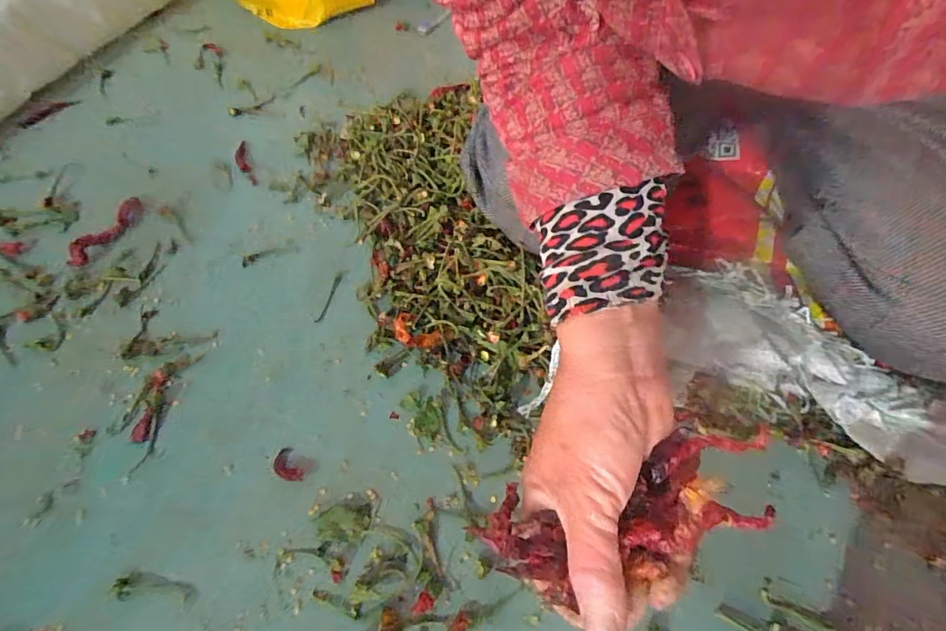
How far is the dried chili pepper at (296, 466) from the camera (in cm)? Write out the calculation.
Edges: (277, 453), (312, 471)
True size ≈ 2.6 cm
Apparent size = √((312 − 277)² + (471 − 453)²) = 39 px
Focal length ≈ 470 px
Distance from the camera = focal length × true size ÷ apparent size = 470 × 2.6 ÷ 39 = 31.3 cm
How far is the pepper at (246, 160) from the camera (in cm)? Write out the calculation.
Edges: (241, 142), (253, 185)
True size ≈ 4.4 cm
Apparent size = √((253 − 241)² + (185 − 142)²) = 45 px
Distance from the camera = focal length × true size ÷ apparent size = 470 × 4.4 ÷ 45 = 46.0 cm
